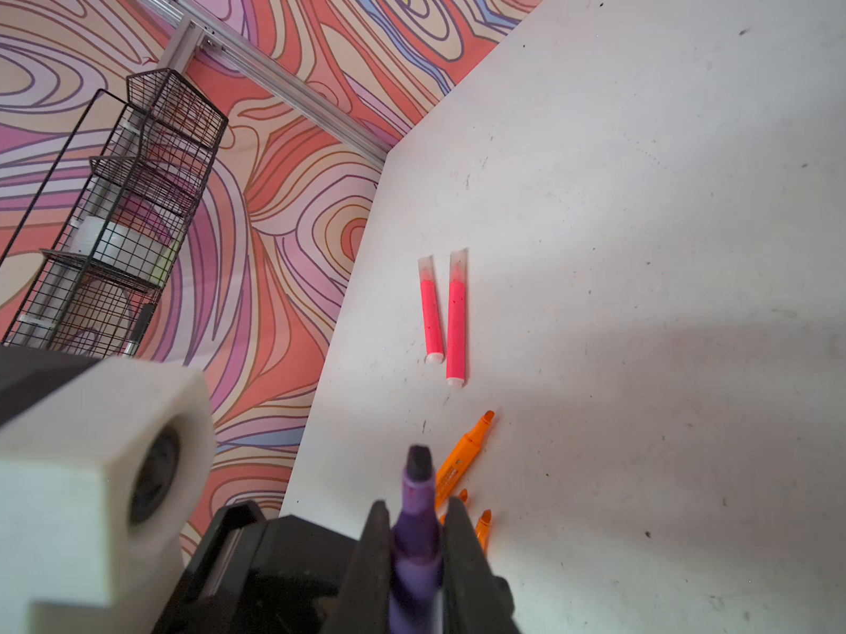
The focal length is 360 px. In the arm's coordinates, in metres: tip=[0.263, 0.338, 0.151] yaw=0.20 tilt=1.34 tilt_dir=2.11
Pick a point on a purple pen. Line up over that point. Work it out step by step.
Purple pen: pixel (416, 527)
Where the gripper would land: (659, 561)
Error right in the picture: about 0.017 m (measured parallel to the ground, though from here the point appears left of the landing spot)
Error up in the picture: about -0.006 m (measured parallel to the ground, though from here the point appears above the landing spot)
Picture right, in the arm's axes = (cos(yaw), sin(yaw)) = (cos(0.20), sin(0.20)) = (0.980, 0.199)
Picture up, in the arm's axes = (-sin(yaw), cos(yaw)) = (-0.199, 0.980)
Move = error right * picture right + error up * picture up = 0.017 * (0.980, 0.199) + (-0.006) * (-0.199, 0.980) = (0.018, -0.002) m
New position = tip + move = (0.263, 0.338) + (0.018, -0.002) = (0.281, 0.336) m
Length of the move = sqrt(0.018^2 + (-0.002)^2) = 0.018 m
Lined up to begin with (within 0.02 m)? 0.018 < 0.02, so yes
